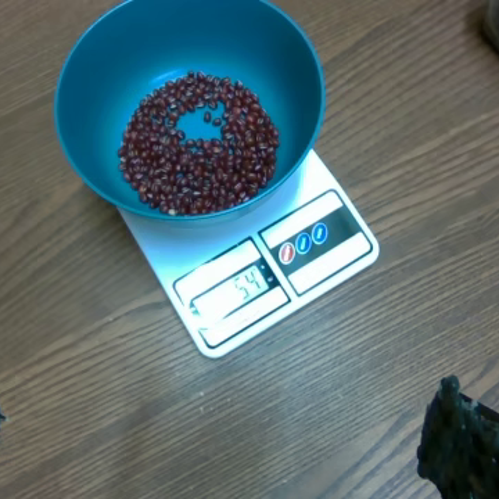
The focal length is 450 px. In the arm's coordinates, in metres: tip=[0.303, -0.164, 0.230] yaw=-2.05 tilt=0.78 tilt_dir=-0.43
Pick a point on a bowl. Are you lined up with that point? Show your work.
Bowl: pixel (90, 85)
Going straight down, the gripper lands at: (230, 403)
Error right in the picture ≈ -0.093 m
Error up in the picture ≈ 0.204 m
Picture right, in the arm's axes = (cos(yaw), sin(yaw)) = (cos(-2.05), sin(-2.05)) = (-0.461, -0.887)
Picture up, in the arm's axes = (-sin(yaw), cos(yaw)) = (0.887, -0.461)
Move = error right × picture right + error up × picture up = -0.093 × (-0.461, -0.887) + 0.204 × (0.887, -0.461) = (0.224, -0.012) m
Target = tip + move = (0.303, -0.164) + (0.224, -0.012) = (0.527, -0.176) m
Distance to move = √(0.224² + (-0.012)²) = 0.224 m
Lined up (within 0.02 m)? 0.224 ≥ 0.02, so no
